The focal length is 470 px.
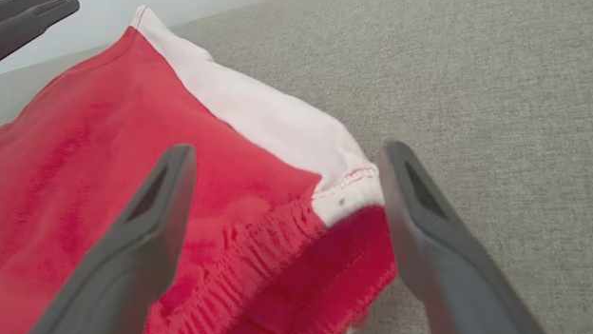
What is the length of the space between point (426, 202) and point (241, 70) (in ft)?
0.751

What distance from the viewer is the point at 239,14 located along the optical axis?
383 mm

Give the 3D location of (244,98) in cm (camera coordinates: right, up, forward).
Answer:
(-2.8, 3.7, 25.0)

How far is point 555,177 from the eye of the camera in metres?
0.163

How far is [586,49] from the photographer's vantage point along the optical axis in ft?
0.647

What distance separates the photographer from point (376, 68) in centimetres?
24.6

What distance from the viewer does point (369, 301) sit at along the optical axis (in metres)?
0.151

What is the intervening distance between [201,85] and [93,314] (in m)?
0.225

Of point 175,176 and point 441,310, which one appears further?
point 175,176

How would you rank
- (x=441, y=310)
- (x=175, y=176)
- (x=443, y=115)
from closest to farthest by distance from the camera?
(x=441, y=310) → (x=175, y=176) → (x=443, y=115)

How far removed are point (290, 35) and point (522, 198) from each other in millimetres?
199

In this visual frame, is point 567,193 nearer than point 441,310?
No

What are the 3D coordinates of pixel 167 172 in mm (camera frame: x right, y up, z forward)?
(-27, -1, 99)

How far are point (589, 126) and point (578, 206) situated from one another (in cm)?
3.7

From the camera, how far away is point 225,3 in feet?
1.909

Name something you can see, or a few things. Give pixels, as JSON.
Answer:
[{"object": "garment", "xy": [74, 186]}]

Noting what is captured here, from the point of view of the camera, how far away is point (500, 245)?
0.155 m

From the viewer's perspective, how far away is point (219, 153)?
22.6 cm
